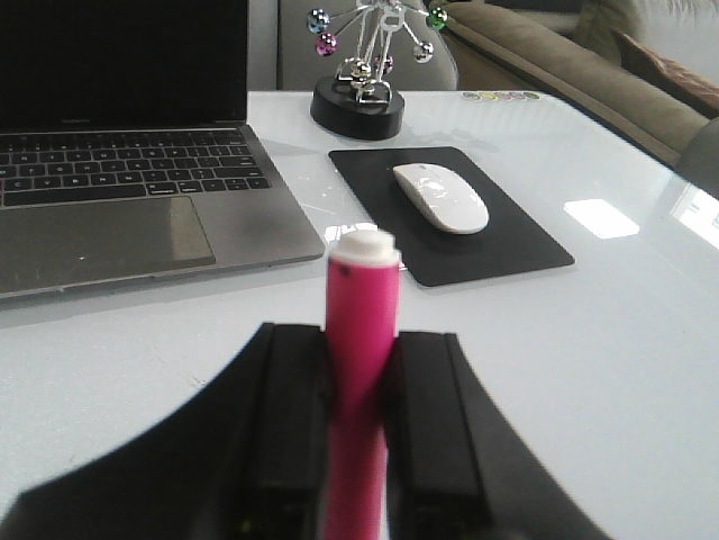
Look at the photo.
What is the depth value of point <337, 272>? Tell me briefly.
Roughly 103 mm from the viewpoint.
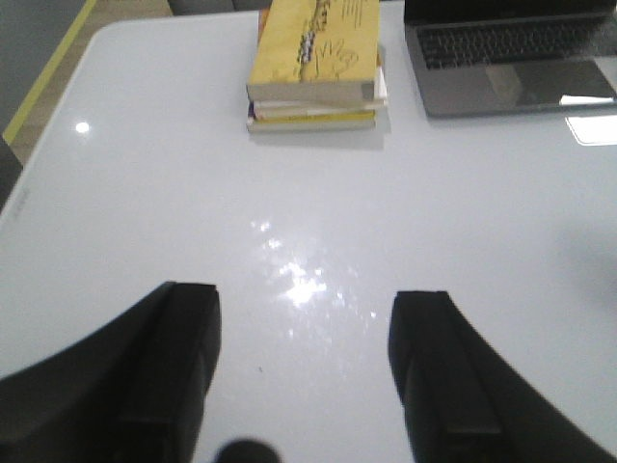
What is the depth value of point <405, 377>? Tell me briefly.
Roughly 96 mm from the viewpoint.
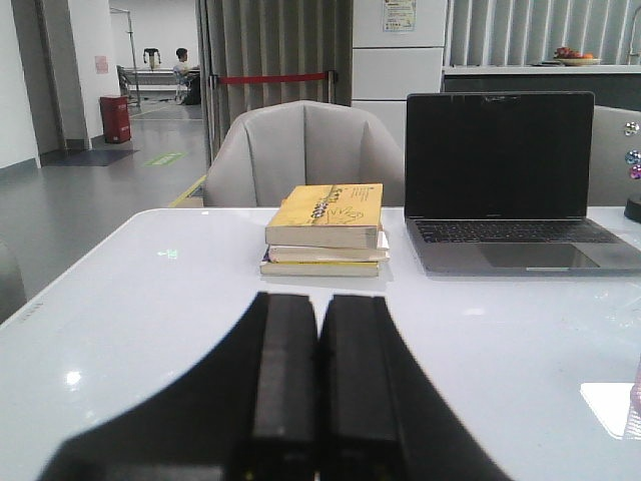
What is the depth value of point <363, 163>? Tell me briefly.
Roughly 1172 mm from the viewpoint.
